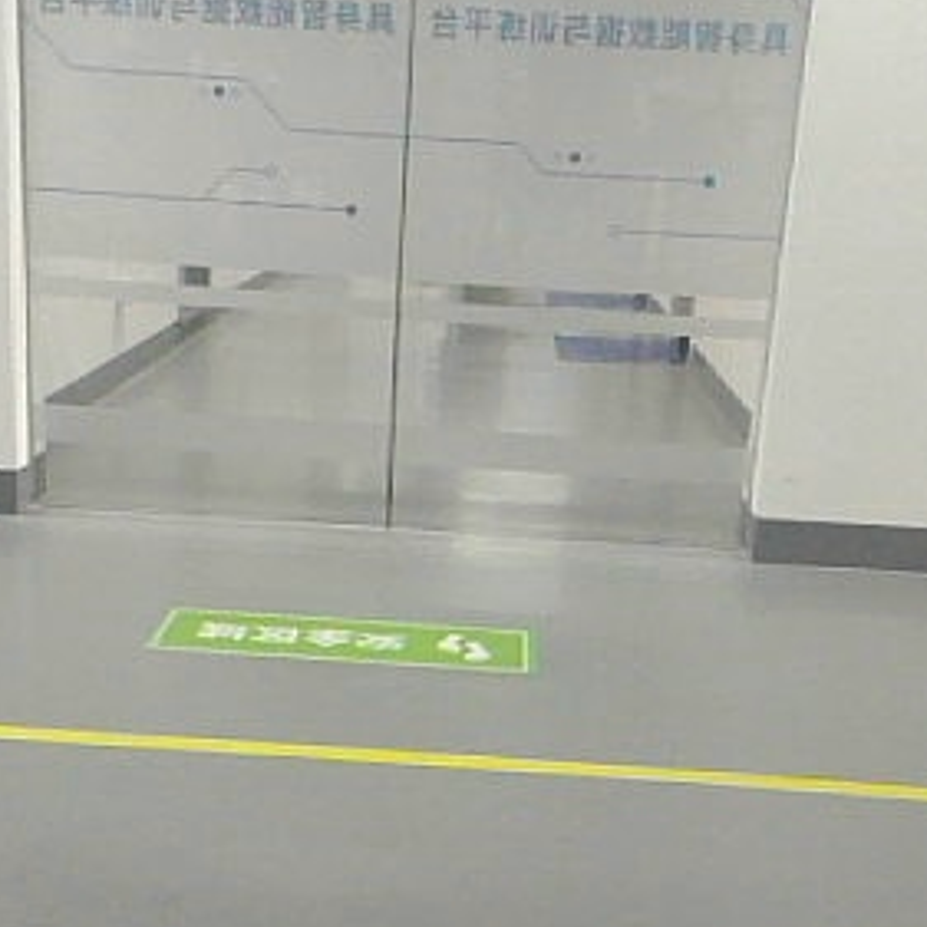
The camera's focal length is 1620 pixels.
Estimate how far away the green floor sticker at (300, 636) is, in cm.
331.0
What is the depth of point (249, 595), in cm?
356.0
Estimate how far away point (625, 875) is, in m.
2.323
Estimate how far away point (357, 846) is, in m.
2.379
